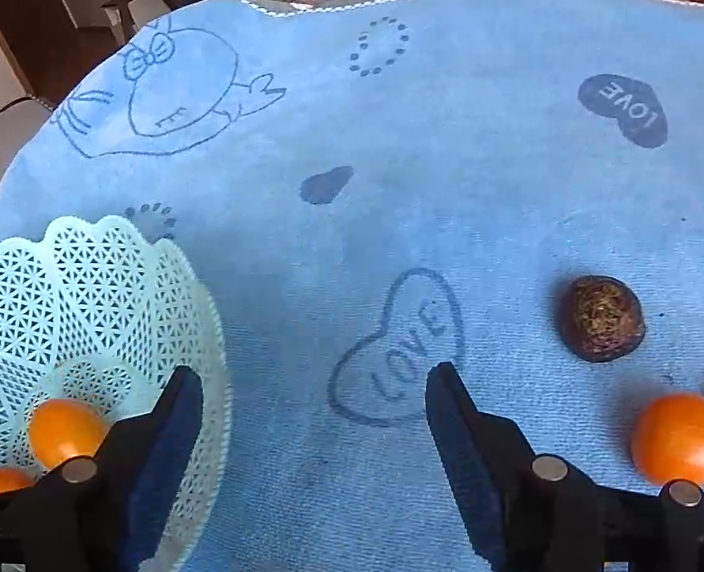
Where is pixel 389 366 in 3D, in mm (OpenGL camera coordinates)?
(17, -36, -217)

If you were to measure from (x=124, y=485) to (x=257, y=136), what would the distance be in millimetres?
321

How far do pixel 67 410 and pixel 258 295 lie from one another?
117 mm

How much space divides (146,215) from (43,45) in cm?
557.8

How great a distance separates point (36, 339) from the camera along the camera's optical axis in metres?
0.246

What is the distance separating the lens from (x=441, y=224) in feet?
0.845

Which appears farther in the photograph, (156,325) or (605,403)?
(156,325)

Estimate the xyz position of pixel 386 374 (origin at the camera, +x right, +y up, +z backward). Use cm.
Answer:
(1.6, -4.0, -21.5)

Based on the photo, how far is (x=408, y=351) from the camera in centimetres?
22.0

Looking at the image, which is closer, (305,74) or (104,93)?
(104,93)

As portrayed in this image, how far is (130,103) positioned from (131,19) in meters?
2.881

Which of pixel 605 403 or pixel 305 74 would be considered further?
pixel 305 74

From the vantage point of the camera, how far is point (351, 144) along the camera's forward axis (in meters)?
0.317

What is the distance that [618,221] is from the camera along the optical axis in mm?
233

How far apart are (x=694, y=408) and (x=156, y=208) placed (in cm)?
32.8

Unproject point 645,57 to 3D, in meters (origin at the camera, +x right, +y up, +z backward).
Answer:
(0.239, 0.175, -0.306)

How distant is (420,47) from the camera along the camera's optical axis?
368 millimetres

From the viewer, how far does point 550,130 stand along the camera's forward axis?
28.4 cm

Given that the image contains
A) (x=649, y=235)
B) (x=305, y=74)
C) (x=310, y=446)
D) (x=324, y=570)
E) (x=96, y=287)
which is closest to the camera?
(x=324, y=570)

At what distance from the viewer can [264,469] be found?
0.199m

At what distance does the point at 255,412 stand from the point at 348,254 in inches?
3.82

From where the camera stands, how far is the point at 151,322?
0.236 m

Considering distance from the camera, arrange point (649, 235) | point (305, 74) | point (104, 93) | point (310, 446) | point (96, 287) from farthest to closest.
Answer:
1. point (305, 74)
2. point (104, 93)
3. point (96, 287)
4. point (649, 235)
5. point (310, 446)
